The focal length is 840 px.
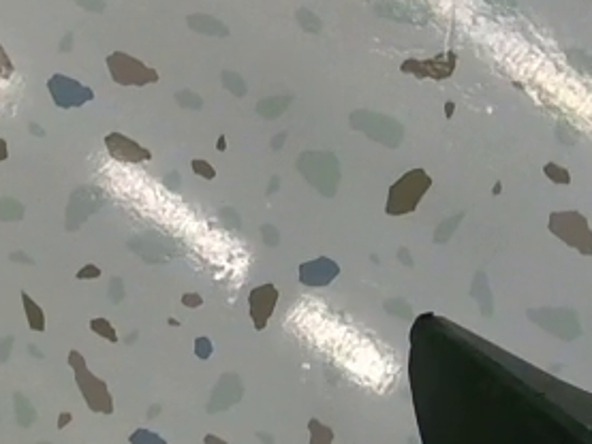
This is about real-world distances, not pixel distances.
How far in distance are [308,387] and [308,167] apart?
90mm

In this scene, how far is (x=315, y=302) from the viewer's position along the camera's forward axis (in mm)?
338

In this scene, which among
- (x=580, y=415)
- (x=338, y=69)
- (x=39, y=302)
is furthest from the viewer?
(x=39, y=302)

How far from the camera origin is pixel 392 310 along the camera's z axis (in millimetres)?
337

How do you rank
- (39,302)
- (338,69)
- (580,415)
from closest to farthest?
1. (580,415)
2. (338,69)
3. (39,302)

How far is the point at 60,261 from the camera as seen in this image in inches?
13.34

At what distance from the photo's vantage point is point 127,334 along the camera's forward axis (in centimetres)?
34.4

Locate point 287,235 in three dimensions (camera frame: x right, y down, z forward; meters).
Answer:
(-0.004, 0.005, 0.333)

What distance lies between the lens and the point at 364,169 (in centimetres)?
32.6

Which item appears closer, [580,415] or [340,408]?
[580,415]

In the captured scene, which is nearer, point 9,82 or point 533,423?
point 533,423

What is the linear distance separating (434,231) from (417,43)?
7.0cm

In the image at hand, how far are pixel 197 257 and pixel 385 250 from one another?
73 mm

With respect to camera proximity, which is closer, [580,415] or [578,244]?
[580,415]

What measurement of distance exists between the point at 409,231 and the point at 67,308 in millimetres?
142

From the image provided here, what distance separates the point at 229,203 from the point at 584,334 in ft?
0.470

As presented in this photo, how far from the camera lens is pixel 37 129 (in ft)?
1.075

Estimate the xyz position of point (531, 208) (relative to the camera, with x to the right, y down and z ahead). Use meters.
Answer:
(0.086, -0.005, 0.327)

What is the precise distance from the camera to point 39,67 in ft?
1.058

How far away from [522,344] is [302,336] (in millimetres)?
84

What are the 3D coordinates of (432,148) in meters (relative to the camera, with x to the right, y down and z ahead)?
(0.050, -0.027, 0.323)

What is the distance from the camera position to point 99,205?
1.093ft

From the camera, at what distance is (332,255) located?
1.093 ft
